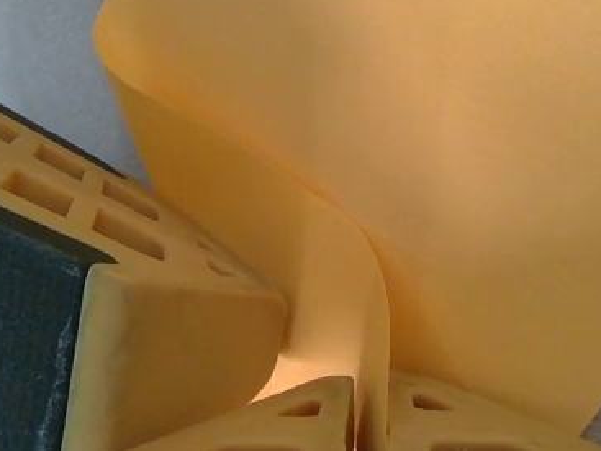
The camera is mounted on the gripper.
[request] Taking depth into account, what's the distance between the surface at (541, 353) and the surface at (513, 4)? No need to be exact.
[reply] 0.04 m
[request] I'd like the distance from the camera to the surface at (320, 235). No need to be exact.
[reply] 0.10 m
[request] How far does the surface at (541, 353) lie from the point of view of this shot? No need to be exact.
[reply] 0.08 m
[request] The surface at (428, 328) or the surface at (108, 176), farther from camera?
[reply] the surface at (108, 176)
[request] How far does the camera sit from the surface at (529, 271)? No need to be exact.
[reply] 0.08 m
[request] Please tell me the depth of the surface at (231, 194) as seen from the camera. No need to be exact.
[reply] 0.11 m
